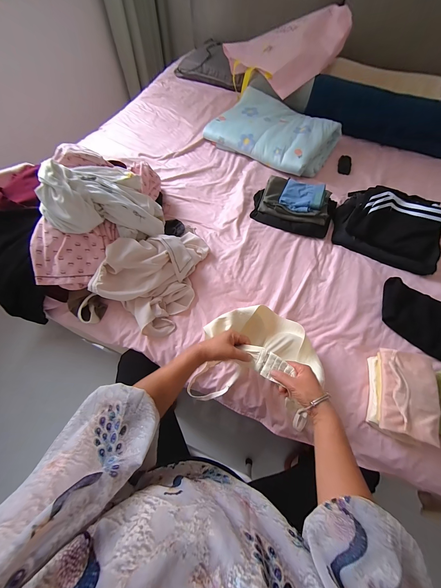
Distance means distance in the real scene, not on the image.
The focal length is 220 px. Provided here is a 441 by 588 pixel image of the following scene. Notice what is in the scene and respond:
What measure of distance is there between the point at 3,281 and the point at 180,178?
68.0 cm

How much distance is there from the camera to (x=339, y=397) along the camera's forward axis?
0.538m

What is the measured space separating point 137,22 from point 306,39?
3.583 feet

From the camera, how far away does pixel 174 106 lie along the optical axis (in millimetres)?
1173

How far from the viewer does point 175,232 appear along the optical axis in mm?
740

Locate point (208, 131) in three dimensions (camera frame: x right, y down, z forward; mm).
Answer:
(-55, -743, 1000)

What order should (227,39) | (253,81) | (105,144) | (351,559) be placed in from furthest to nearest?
(227,39), (253,81), (105,144), (351,559)

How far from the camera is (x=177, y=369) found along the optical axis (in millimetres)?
427

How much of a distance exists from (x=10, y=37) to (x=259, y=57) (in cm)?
116.0

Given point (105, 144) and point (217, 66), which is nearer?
point (105, 144)

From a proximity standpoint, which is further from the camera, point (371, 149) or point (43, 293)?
point (371, 149)

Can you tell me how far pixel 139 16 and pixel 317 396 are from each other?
2.226m

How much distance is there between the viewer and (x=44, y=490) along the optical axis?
231 mm

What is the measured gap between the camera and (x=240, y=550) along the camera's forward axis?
22.3 centimetres

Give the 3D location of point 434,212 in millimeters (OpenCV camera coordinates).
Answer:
(659, -250, 673)

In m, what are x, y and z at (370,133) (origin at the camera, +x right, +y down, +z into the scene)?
(0.737, -0.789, 1.077)

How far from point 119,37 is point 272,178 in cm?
150.5

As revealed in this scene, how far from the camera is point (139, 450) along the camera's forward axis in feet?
1.001

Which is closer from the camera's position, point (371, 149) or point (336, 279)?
point (336, 279)

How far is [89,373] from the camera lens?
5.296ft

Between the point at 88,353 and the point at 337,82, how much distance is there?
6.971 feet

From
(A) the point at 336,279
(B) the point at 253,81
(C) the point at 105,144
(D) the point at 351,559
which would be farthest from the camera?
(B) the point at 253,81

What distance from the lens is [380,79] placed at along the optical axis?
123.0cm
